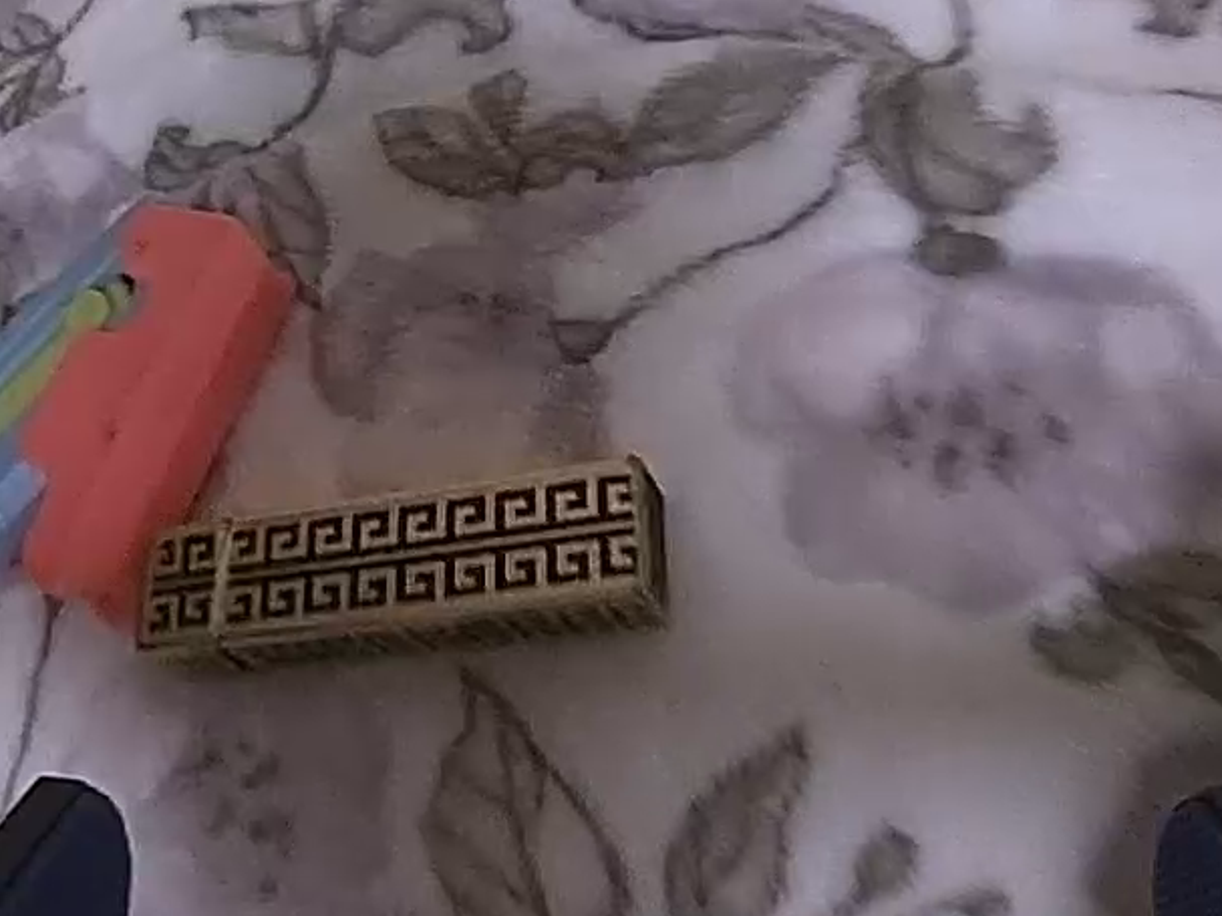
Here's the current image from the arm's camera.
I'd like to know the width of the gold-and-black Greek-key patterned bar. About 2.2 centimetres.
